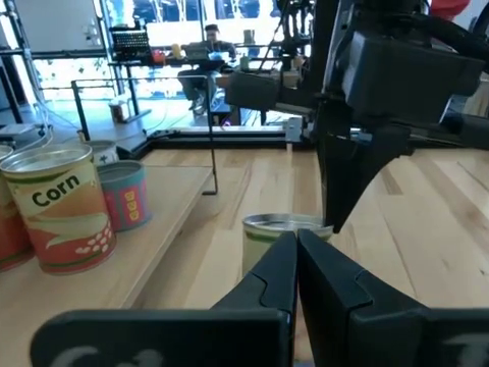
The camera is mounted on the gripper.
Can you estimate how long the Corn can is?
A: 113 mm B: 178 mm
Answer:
A
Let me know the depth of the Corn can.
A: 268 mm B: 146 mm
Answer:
A
